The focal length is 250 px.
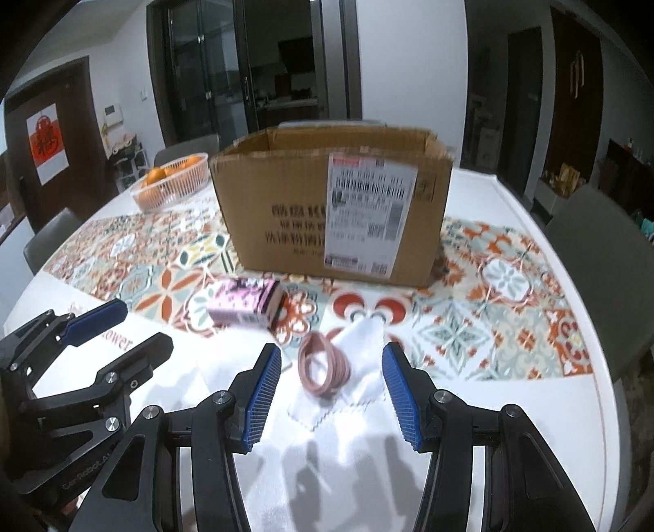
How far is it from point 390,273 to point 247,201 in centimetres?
16.6

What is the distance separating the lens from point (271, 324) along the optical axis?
252 mm

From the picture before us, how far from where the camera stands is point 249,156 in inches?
7.90

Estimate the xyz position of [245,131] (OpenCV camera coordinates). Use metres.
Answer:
(-0.604, -1.063, 1.488)

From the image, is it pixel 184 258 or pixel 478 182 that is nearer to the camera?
pixel 184 258

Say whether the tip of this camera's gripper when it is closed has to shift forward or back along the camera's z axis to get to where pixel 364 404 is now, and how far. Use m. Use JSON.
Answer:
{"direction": "forward", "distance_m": 0.057}

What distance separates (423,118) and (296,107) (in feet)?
7.899

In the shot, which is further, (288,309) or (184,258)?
(184,258)

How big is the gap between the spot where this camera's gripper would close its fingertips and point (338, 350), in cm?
7.2

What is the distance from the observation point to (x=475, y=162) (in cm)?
275.0

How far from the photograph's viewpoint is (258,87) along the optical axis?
2867mm

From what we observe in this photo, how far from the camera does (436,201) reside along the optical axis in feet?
0.637

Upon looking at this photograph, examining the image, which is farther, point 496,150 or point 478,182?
point 496,150

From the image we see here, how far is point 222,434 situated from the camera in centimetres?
6.0

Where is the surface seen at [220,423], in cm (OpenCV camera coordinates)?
(-3.4, 4.4, 6.4)

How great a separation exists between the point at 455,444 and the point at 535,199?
2.736 metres

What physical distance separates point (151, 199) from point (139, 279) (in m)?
0.301

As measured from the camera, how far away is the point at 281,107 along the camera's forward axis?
109.86 inches

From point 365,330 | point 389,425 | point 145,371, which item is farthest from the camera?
point 365,330

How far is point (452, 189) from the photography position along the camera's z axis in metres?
0.473

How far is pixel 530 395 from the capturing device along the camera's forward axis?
6.44 inches

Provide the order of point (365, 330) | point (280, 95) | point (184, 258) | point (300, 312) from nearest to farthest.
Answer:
point (365, 330) < point (300, 312) < point (184, 258) < point (280, 95)

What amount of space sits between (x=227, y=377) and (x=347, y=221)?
0.603 ft

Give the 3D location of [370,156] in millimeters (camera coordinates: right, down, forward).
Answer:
(32, -99, 181)

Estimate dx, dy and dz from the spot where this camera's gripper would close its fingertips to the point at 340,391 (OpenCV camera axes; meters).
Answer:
(0.007, 0.054, 0.067)

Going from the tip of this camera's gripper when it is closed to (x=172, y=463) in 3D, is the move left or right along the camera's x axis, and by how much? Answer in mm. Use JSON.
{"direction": "left", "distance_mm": 53}

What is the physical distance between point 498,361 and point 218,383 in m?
0.267
